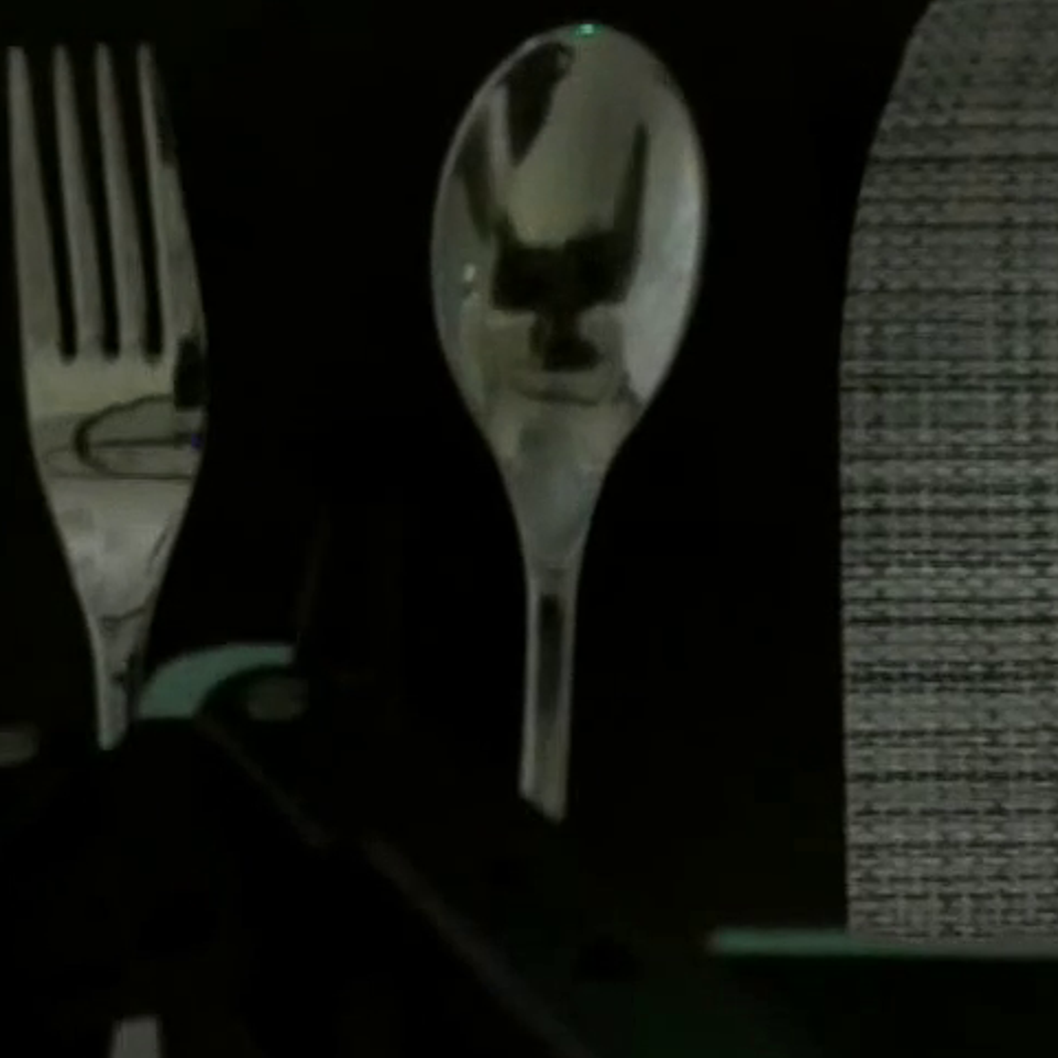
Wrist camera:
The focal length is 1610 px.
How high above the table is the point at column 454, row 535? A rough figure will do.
about 0 mm
